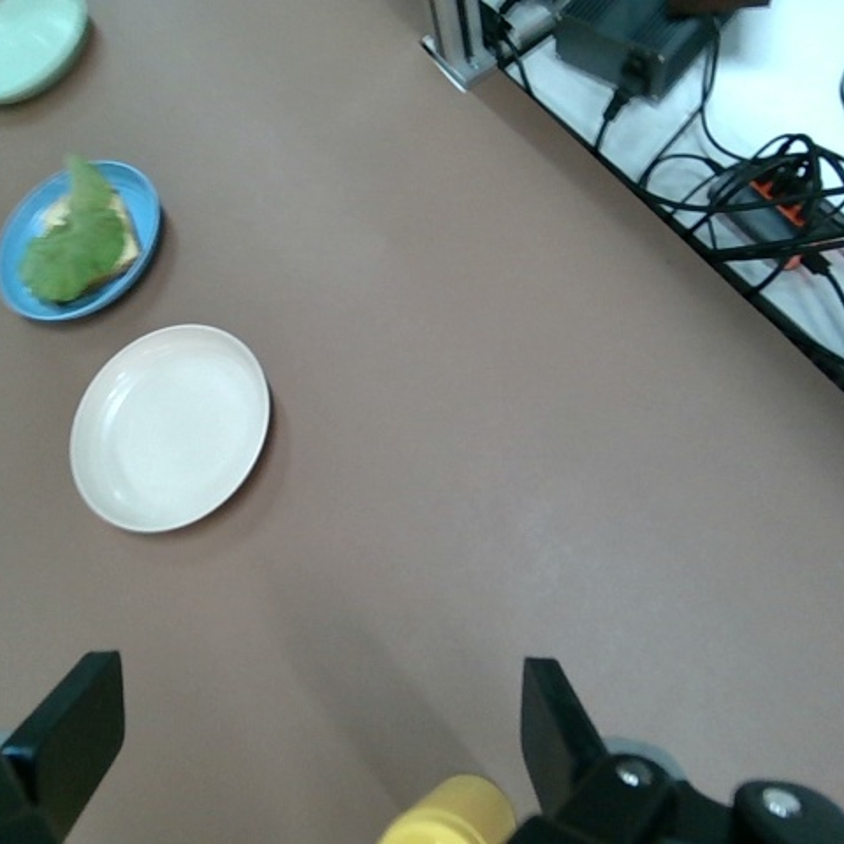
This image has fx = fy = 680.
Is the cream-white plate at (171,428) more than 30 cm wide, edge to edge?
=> no
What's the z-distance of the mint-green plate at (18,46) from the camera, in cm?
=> around 89.5 cm
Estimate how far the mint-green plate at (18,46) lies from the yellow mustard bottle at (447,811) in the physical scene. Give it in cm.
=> around 102.5 cm
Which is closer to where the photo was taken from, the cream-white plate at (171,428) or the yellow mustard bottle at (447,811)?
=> the yellow mustard bottle
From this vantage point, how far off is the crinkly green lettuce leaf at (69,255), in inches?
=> around 27.5 in
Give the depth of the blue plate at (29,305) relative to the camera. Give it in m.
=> around 0.715 m
